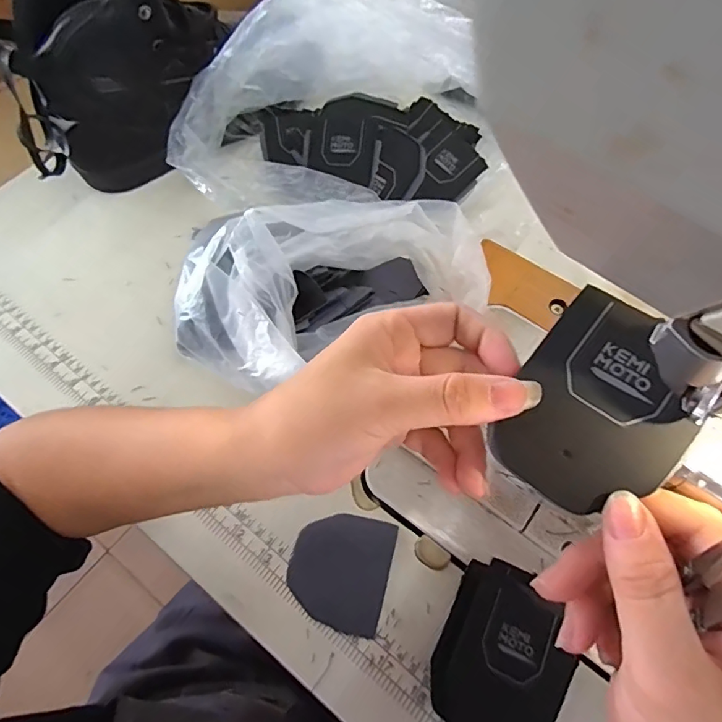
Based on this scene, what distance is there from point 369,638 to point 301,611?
0.047 m

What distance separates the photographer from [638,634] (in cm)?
15.4

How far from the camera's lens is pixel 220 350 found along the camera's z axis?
0.342 meters

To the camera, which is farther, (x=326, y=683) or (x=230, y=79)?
(x=230, y=79)

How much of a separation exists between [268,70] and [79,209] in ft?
0.722

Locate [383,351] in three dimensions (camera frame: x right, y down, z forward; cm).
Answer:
(1.0, -0.4, 20.7)

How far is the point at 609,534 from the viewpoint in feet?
0.564

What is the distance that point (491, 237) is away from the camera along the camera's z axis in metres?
0.417

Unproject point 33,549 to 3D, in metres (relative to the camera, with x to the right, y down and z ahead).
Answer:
(-0.168, 0.096, 0.251)

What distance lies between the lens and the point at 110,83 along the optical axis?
15.15 inches

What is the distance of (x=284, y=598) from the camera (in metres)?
0.325

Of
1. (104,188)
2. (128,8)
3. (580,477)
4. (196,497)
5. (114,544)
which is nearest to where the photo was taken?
(580,477)

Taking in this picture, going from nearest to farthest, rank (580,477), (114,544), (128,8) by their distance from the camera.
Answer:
(580,477), (128,8), (114,544)

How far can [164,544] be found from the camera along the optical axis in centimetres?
33.4

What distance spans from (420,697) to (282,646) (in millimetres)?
91

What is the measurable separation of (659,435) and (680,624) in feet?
0.198

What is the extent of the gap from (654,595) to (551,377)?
7.9cm

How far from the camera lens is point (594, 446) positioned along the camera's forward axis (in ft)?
0.593

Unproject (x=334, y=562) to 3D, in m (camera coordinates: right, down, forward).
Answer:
(-0.017, 0.134, 0.328)

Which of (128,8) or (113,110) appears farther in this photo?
(113,110)

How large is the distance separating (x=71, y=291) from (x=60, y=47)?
18.5cm

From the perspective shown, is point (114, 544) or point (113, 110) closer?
point (113, 110)

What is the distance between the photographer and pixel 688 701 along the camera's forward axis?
142 mm
